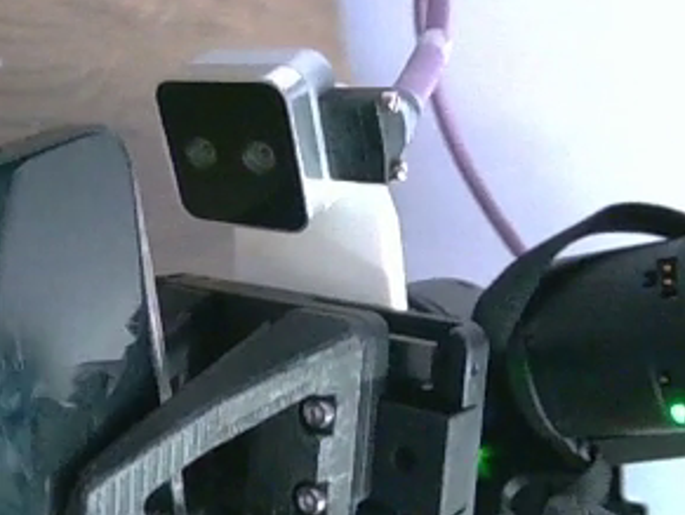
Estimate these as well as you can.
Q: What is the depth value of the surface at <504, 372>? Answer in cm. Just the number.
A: 29.2
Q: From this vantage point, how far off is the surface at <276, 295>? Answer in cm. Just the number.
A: 24.5
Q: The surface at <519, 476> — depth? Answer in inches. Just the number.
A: 13.0
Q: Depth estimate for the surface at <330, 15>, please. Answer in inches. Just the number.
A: 30.4
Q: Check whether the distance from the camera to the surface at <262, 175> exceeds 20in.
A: No
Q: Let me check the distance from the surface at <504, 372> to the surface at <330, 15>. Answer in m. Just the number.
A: 0.539
